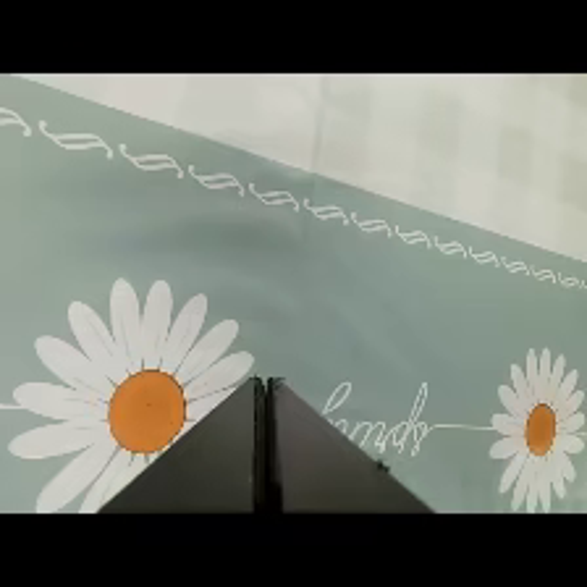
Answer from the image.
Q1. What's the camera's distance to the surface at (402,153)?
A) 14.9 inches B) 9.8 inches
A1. A

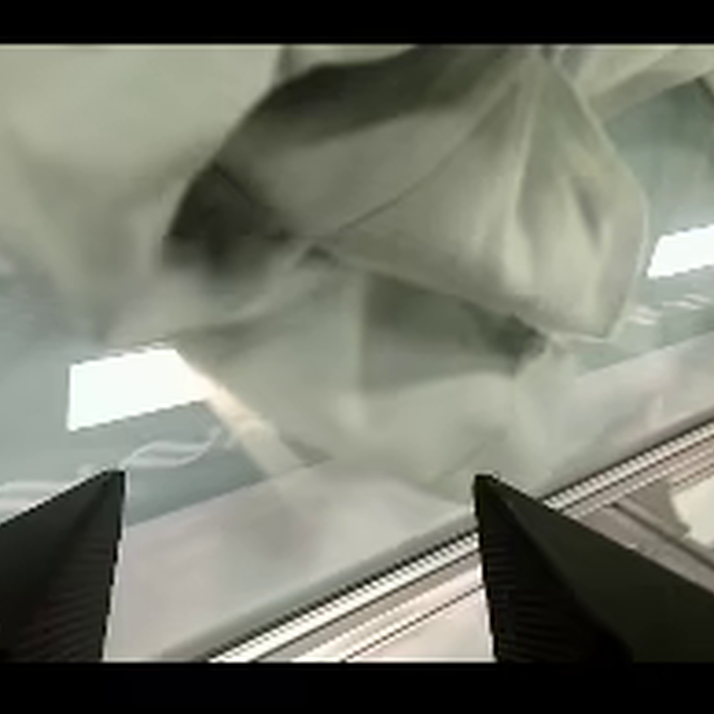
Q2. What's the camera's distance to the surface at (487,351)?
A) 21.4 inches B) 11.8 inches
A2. B

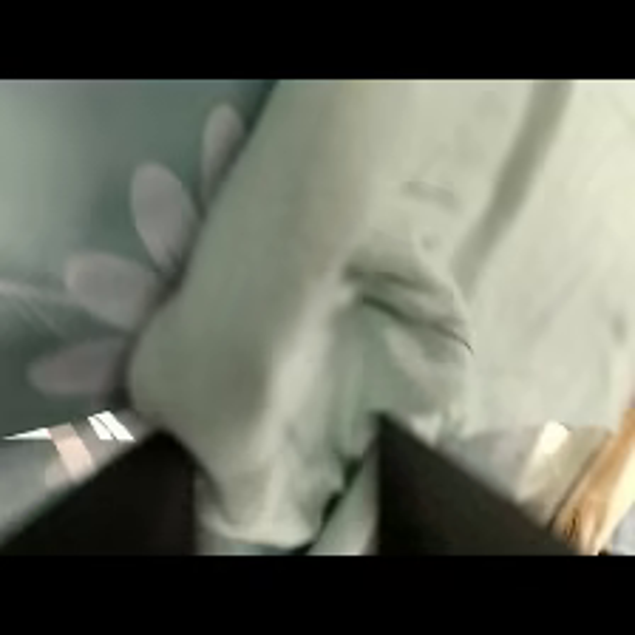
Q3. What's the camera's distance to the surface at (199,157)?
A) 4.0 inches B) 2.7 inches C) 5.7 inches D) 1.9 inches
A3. C

